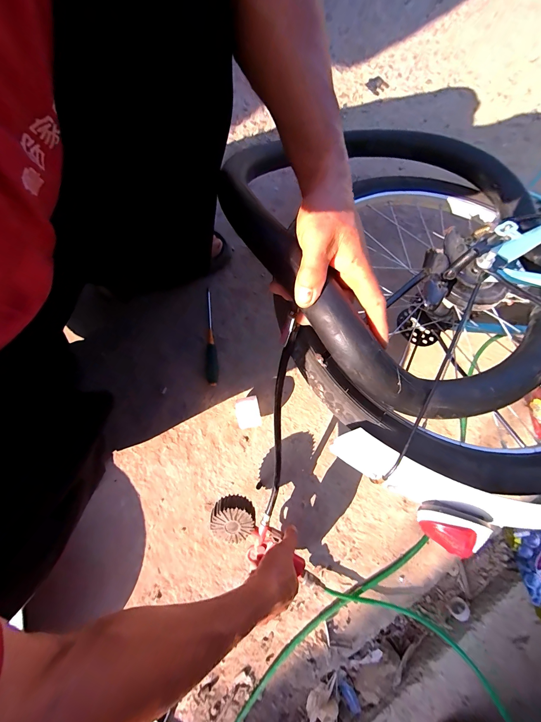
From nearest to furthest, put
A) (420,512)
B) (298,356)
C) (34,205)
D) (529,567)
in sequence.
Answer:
(34,205)
(420,512)
(298,356)
(529,567)

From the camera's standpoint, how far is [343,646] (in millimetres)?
508

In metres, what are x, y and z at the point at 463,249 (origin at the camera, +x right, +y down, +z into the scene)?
(0.249, -0.144, 0.361)

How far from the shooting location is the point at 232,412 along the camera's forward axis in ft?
1.893

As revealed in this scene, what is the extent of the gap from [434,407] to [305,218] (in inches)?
9.02

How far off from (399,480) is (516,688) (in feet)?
1.923

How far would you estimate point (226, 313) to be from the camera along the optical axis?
614mm

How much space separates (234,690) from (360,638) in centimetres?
23.8

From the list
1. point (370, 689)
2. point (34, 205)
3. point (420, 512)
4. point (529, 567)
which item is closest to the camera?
point (34, 205)

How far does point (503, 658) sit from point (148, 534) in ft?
2.239

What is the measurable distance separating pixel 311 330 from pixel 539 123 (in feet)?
3.530

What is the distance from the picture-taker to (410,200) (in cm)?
50.8

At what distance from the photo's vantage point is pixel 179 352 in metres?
0.596

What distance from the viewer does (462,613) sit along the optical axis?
1.788ft

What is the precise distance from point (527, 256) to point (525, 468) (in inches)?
12.83

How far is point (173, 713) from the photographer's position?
466 mm

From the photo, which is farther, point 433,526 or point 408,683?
point 408,683

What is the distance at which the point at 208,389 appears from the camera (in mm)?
585

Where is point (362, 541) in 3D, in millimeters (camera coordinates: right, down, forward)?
(179, 350, 545)

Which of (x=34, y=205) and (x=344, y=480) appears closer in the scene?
(x=34, y=205)

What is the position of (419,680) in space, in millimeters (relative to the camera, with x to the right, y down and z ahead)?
(264, 565, 496)

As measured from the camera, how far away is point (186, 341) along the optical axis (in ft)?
1.957

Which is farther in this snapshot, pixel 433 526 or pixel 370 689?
pixel 370 689
